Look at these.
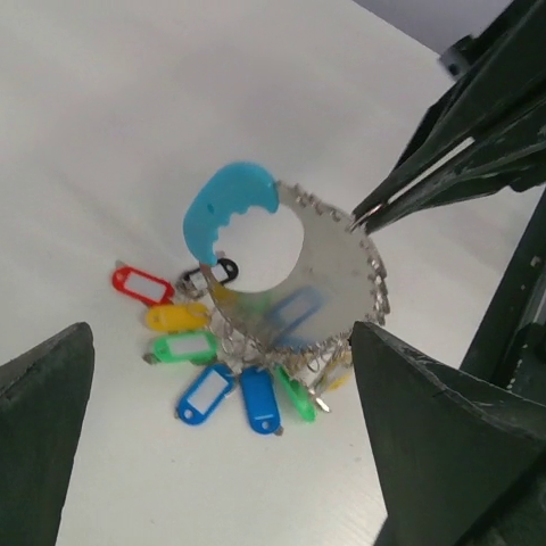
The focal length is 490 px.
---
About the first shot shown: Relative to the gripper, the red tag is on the left.
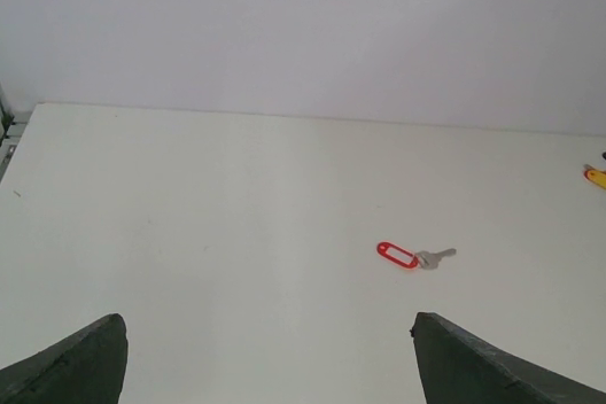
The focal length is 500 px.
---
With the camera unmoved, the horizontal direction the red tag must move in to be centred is left.
